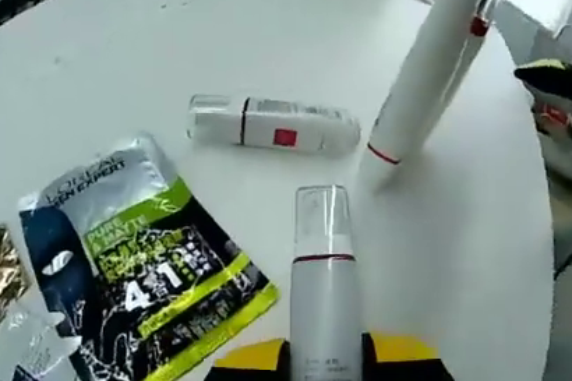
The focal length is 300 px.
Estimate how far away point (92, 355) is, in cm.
10.3
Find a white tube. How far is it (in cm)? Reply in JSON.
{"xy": [427, 49], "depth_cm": 12.4}
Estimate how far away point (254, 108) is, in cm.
19.2
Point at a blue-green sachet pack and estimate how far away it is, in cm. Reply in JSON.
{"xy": [137, 271], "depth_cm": 13.6}
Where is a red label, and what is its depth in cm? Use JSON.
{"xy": [286, 138], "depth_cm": 20.3}
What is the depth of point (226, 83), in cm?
25.4
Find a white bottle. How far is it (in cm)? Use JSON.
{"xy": [322, 314], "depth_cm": 10.5}
